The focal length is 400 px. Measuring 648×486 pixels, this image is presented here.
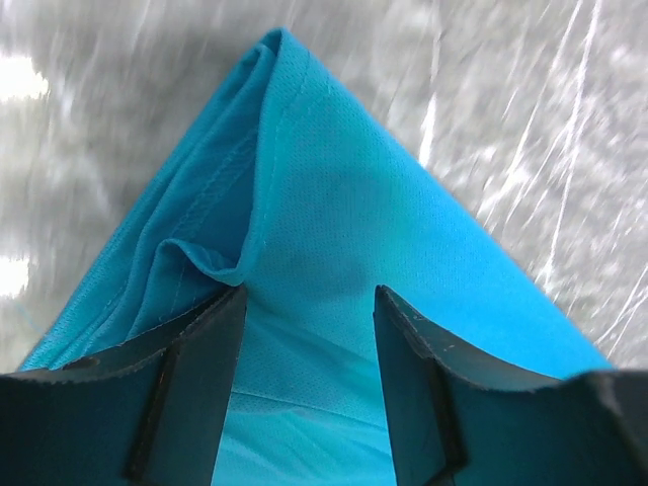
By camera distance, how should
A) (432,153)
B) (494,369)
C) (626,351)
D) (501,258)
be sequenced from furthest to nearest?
(626,351), (501,258), (432,153), (494,369)

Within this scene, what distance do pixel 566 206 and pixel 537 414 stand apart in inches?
8.95

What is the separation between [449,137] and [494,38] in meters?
0.045

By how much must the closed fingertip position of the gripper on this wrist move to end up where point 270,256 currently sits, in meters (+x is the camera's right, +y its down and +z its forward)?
(-0.014, -0.013, 0.001)

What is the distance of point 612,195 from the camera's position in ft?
0.822

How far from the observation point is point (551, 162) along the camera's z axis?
212mm

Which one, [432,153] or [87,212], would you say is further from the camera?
[432,153]

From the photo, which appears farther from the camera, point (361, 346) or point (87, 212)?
point (361, 346)

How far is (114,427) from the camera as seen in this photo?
0.062m

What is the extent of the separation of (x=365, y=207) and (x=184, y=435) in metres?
0.103

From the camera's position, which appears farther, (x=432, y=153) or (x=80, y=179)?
(x=432, y=153)

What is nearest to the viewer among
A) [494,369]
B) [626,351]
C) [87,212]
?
[494,369]

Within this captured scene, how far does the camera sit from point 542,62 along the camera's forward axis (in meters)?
0.185

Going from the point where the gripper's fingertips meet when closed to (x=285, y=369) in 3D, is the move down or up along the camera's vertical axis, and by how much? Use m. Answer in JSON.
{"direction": "down", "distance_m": 0.034}

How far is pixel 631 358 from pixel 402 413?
14.47 inches

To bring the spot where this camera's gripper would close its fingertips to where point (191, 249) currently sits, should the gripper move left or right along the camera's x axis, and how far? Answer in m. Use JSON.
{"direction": "left", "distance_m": 0.037}

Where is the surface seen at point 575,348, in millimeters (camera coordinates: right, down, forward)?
(183, 75, 283)

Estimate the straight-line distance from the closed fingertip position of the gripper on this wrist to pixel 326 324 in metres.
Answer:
0.027

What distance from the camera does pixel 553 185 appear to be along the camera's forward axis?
0.220 meters

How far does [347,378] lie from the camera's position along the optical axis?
0.180 metres

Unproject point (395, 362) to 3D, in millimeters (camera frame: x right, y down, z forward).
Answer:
(20, 32, 109)

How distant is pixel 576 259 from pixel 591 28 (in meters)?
0.137

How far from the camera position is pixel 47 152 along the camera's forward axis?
111mm

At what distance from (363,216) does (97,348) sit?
0.107 m

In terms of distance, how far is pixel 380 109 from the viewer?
0.155m

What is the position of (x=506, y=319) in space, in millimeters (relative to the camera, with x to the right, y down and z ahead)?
(108, 43, 231)

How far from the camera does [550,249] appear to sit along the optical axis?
23.9 centimetres
